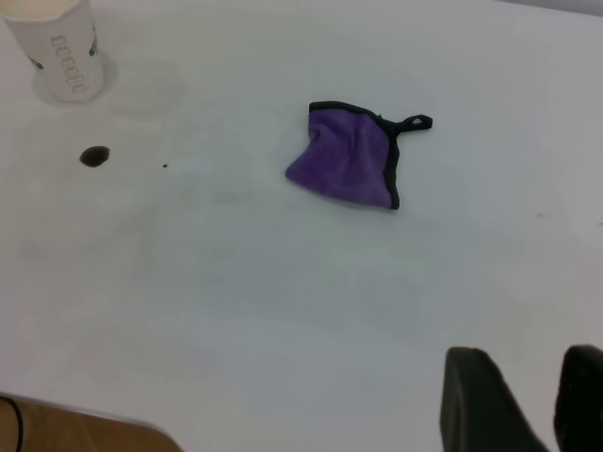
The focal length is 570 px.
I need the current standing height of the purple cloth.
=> approximately 2.2 centimetres
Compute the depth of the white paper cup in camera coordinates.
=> approximately 54.0 centimetres
